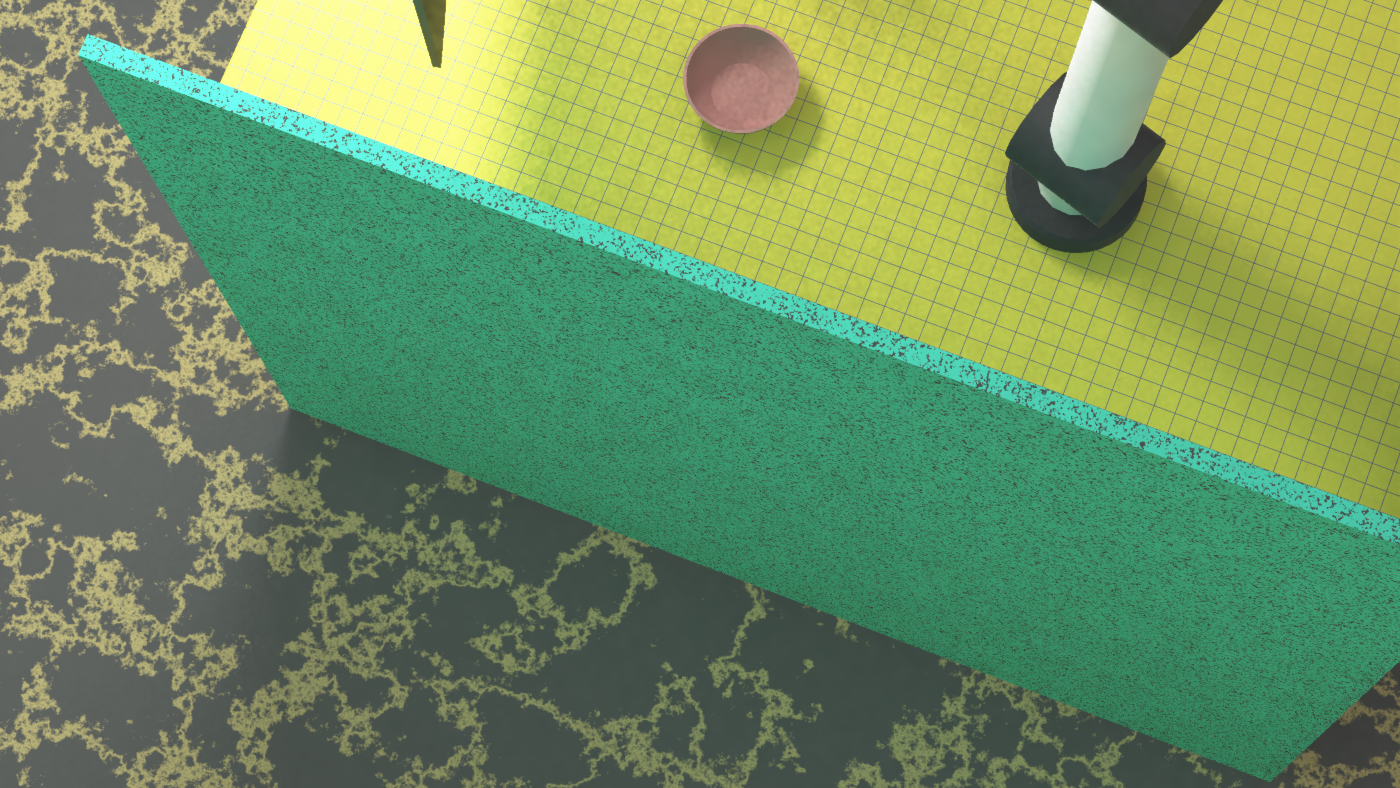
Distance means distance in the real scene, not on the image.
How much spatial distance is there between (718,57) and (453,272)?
1.154 ft

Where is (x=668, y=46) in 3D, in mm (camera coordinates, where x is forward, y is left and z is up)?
(3047, 30, 335)

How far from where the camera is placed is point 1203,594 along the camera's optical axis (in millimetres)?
2946

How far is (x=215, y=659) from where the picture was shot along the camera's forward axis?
147.44 inches

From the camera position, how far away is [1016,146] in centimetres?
286.8

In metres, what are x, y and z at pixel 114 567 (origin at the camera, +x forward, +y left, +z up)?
(3.777, 0.700, -0.207)

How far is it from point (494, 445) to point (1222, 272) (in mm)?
947

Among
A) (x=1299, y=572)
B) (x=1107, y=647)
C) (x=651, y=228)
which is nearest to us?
(x=1299, y=572)

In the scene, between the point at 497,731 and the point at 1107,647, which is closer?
the point at 1107,647

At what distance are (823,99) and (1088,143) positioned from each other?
333 mm

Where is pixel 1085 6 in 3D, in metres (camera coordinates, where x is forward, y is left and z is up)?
(3.046, -0.372, 0.373)

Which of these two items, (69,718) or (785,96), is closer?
(785,96)

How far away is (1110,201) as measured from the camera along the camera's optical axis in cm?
284.1

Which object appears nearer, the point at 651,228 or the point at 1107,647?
the point at 651,228

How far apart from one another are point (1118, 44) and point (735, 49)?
52.4 centimetres

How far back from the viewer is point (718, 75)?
3.033 m

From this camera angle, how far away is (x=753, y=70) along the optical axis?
119.44 inches

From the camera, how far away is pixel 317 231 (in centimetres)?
293.9

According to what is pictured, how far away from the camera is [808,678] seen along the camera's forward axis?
3.720m

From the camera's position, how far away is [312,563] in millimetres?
3772

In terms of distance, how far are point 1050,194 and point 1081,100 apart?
21.5 cm

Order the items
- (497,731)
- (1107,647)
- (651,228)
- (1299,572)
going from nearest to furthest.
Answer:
1. (1299,572)
2. (651,228)
3. (1107,647)
4. (497,731)

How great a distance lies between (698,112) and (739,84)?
6.8cm
